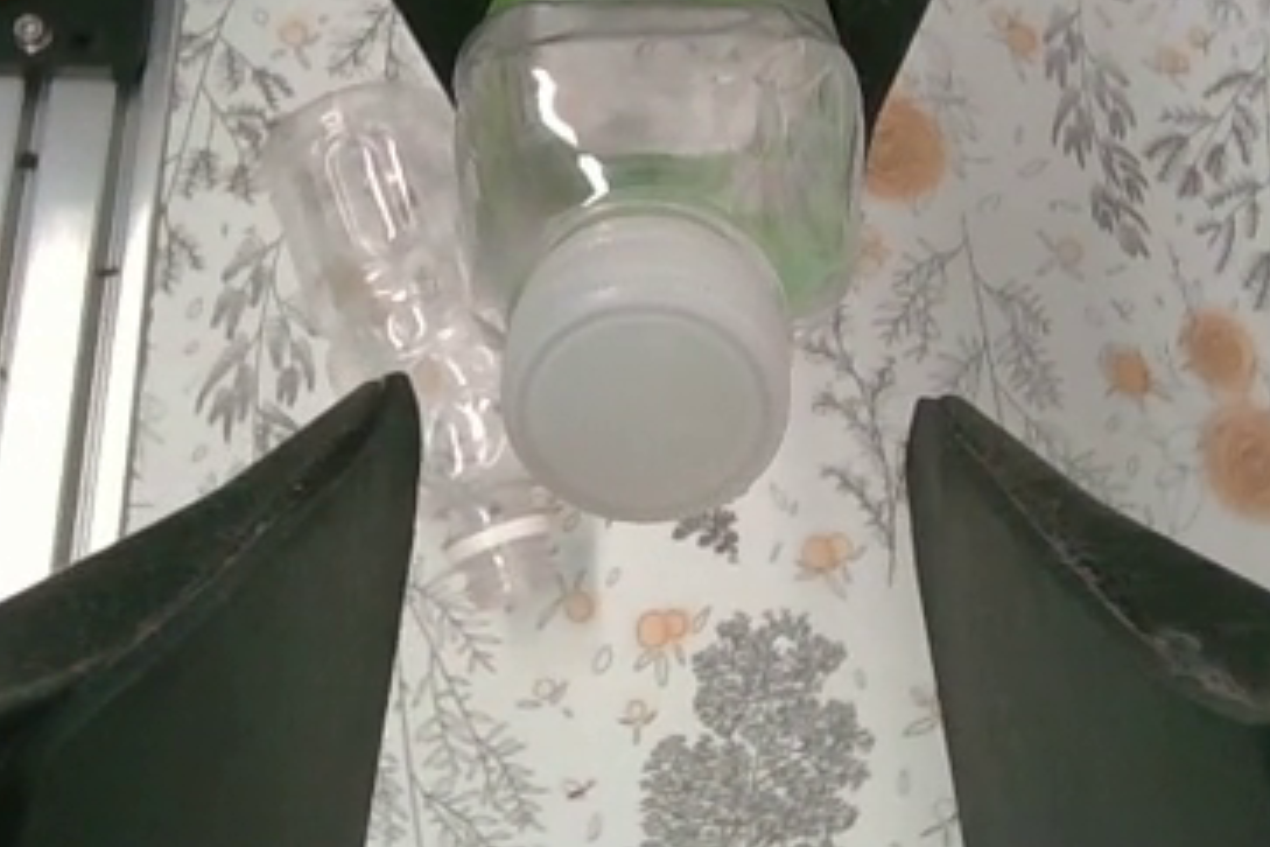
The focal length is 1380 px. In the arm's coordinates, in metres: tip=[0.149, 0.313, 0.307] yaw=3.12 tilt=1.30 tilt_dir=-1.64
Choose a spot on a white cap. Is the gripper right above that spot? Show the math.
White cap: pixel (652, 404)
Spot straight below the gripper: (660, 427)
Offset right in the image ≈ -0.001 m
Offset up in the image ≈ 0.002 m
Image right, in the arm's axes = (cos(yaw), sin(yaw)) = (cos(3.12), sin(3.12)) = (-1.000, 0.022)
Image up, in the arm's axes = (-sin(yaw), cos(yaw)) = (-0.022, -1.000)
Move = offset right × image right + offset up × image up = -0.001 × (-1.000, 0.022) + 0.002 × (-0.022, -1.000) = (0.001, -0.002) m
New position = tip + move = (0.149, 0.313) + (0.001, -0.002) = (0.150, 0.311) m
Distance to move = √(0.001² + (-0.002)²) = 0.002 m
Lined up (within 0.02 m)? 0.002 < 0.02, so yes
